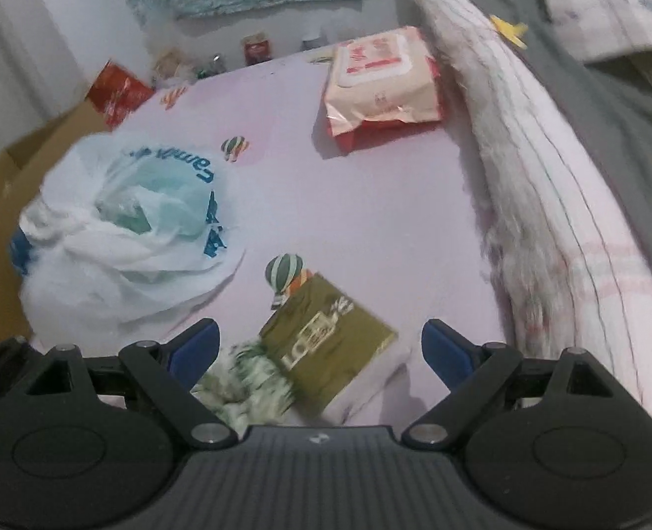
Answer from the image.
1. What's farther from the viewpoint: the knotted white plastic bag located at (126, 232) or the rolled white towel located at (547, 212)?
The knotted white plastic bag, it's more distant.
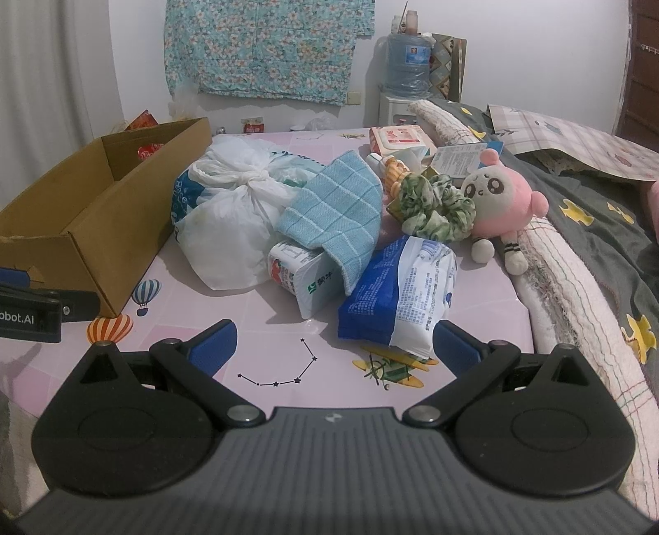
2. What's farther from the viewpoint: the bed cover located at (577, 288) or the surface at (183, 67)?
The surface at (183, 67), it's more distant.
